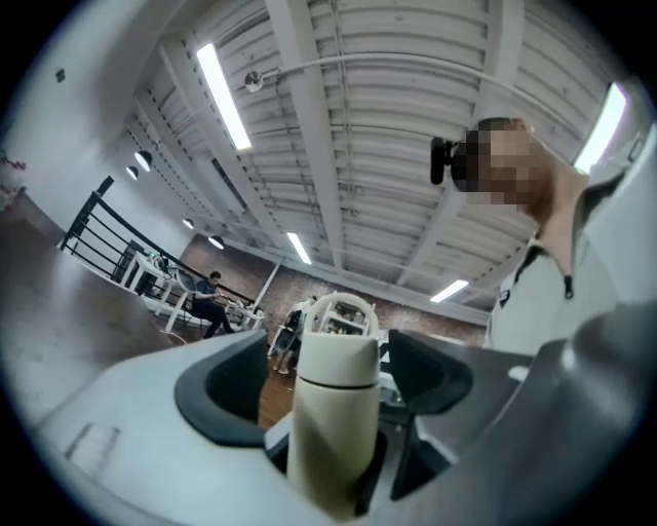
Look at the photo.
Distance between the spot at pixel (410, 322) and the spot at pixel (248, 315) please
Use feet. Reply in plain English.
=> Straight-line distance, the spot at pixel (410, 322) to the spot at pixel (248, 315): 12.0 feet.
Would you say the spot at pixel (321, 136) sits under 3 feet away from the camera?
=> No
Work out how far the spot at pixel (285, 154) is from the camera's viewpoint. Use feet. Answer in a sentence.
=> The estimated depth of the spot at pixel (285, 154) from the camera is 6.1 feet.
whether the spot at pixel (248, 315) is farther from the viewer than the spot at pixel (250, 216)
=> No
Which is nearer to the camera, would you say: the spot at pixel (401, 126) or the spot at pixel (262, 318)? Answer in a sentence.
=> Of the spot at pixel (401, 126) and the spot at pixel (262, 318), the one in front from the camera's view is the spot at pixel (401, 126).
